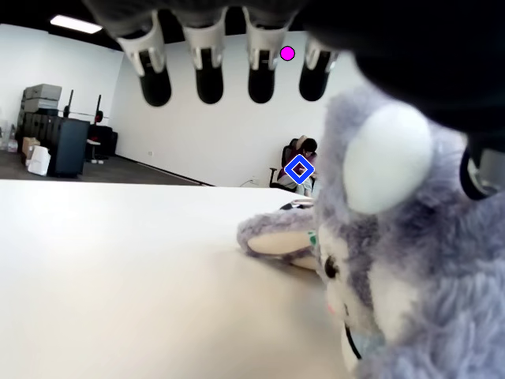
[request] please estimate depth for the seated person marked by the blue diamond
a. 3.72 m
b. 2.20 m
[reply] a
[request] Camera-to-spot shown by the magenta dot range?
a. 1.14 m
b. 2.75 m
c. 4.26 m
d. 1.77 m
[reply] c
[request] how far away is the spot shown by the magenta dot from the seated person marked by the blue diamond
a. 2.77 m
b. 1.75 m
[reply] b
